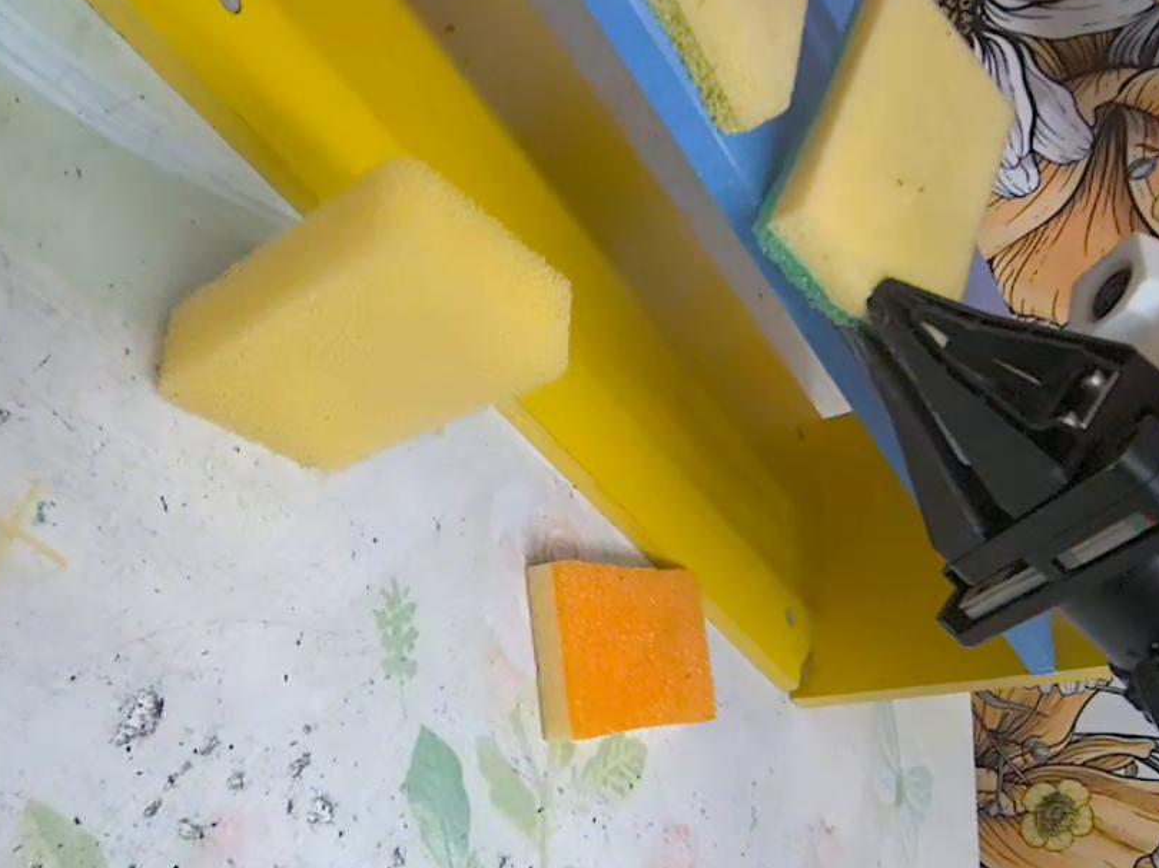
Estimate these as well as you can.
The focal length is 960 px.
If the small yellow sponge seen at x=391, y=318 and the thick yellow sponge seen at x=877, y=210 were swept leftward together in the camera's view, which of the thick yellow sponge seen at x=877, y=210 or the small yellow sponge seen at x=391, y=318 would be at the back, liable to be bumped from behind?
The thick yellow sponge
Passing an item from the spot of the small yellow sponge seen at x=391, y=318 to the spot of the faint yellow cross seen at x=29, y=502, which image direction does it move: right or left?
Left
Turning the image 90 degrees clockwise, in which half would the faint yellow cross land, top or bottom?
Top
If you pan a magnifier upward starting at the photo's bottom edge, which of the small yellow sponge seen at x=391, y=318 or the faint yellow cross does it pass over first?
The faint yellow cross
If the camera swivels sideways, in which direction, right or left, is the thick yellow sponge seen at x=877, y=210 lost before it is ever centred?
Left
